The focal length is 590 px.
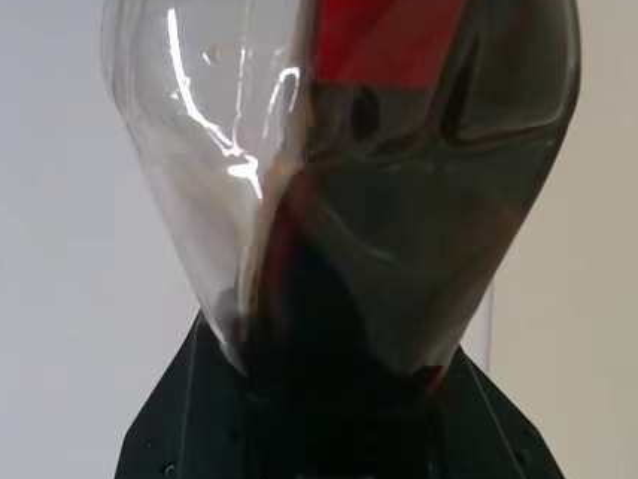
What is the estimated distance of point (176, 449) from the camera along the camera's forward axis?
0.062 meters

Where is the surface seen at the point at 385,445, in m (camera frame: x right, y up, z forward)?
(0.008, -0.025, 0.072)

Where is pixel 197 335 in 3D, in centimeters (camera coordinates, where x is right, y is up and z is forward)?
(-1.6, -1.3, 7.8)

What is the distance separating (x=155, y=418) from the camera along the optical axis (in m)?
0.067

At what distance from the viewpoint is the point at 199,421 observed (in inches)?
2.58

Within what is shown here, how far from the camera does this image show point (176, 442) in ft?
0.206

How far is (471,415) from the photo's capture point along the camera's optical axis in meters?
0.072

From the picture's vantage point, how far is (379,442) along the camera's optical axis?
0.236 ft

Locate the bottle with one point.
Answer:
[379,232]

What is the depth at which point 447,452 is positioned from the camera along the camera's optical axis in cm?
6.7

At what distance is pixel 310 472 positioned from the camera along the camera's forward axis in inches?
2.82
